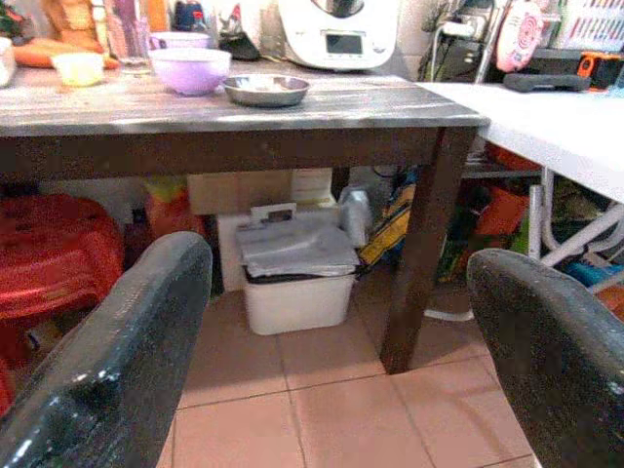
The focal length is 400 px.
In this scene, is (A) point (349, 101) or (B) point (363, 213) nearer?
(A) point (349, 101)

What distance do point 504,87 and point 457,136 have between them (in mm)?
389

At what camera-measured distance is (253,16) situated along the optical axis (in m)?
1.082

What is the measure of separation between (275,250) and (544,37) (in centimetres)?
91.1

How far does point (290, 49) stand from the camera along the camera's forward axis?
1026 mm

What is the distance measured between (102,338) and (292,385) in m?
1.054

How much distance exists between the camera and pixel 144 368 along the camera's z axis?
0.064 meters

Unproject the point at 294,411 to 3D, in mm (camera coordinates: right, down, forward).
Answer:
(-50, 445, 975)

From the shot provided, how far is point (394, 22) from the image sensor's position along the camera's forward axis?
3.287 feet

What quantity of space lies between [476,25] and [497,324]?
1.176 metres

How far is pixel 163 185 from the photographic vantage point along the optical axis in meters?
1.155

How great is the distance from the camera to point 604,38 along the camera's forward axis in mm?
1053

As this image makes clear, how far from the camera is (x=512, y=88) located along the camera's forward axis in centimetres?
94.9

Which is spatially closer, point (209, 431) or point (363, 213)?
point (209, 431)

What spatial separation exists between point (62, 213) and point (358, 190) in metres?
0.849

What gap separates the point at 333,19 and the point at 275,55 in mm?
244

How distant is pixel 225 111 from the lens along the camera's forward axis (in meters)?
0.635

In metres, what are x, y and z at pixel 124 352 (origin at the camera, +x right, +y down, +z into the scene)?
(-0.029, 0.018, 0.060)

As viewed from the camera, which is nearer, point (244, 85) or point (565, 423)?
point (565, 423)

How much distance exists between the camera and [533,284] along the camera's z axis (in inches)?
3.06

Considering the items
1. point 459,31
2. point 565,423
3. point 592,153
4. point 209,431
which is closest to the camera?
point 565,423

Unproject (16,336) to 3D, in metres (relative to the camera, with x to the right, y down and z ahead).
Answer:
(-0.739, 0.260, 0.972)

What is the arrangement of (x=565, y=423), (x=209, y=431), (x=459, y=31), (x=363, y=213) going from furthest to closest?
1. (x=363, y=213)
2. (x=459, y=31)
3. (x=209, y=431)
4. (x=565, y=423)
